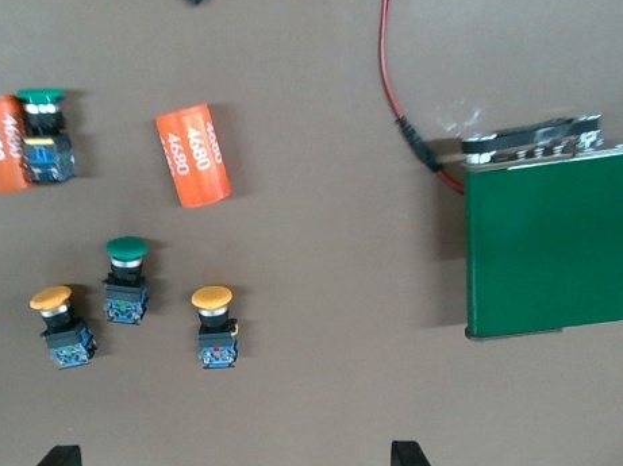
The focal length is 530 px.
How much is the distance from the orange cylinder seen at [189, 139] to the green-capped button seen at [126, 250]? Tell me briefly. Close to 0.123m.
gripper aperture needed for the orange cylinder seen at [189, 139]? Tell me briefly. Around 0.046m across.
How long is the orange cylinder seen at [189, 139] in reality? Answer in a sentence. It measures roughly 0.079m.
